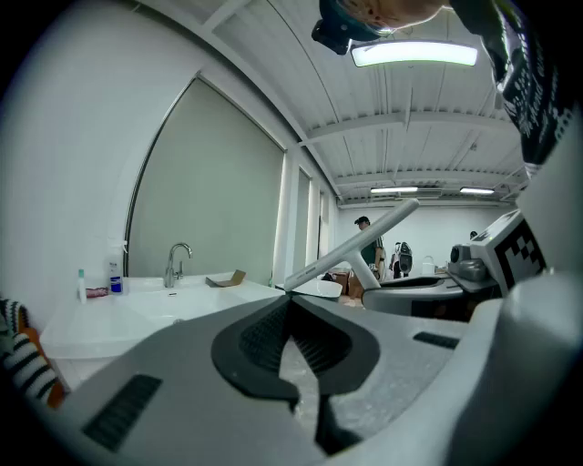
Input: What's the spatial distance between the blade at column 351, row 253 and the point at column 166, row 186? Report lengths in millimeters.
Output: They're about 1147 millimeters apart.
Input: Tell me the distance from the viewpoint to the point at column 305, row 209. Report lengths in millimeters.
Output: Depth: 2683 millimeters.
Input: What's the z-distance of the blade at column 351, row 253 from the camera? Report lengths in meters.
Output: I'd say 0.180 meters.
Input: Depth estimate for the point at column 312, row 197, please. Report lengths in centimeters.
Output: Around 281.6 centimeters.
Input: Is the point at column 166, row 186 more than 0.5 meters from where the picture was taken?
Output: Yes
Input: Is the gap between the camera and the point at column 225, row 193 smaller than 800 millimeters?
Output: No
